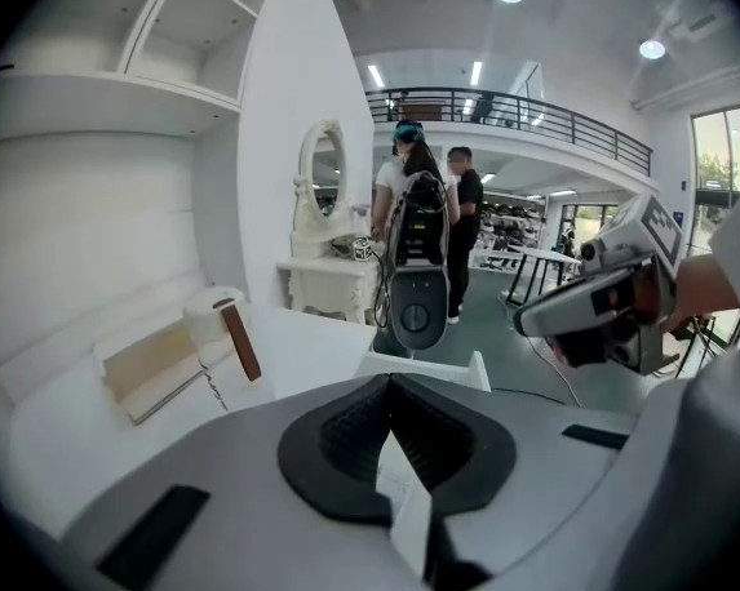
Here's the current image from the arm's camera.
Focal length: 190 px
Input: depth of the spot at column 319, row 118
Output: 926 millimetres
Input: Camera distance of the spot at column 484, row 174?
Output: 3939 millimetres
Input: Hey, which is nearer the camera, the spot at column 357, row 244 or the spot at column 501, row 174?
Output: The spot at column 357, row 244
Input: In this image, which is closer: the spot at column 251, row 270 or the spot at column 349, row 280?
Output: The spot at column 251, row 270
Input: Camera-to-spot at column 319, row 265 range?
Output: 892 millimetres
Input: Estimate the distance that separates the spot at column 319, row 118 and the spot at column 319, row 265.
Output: 957 millimetres
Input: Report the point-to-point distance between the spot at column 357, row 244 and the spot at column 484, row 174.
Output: 5086 millimetres
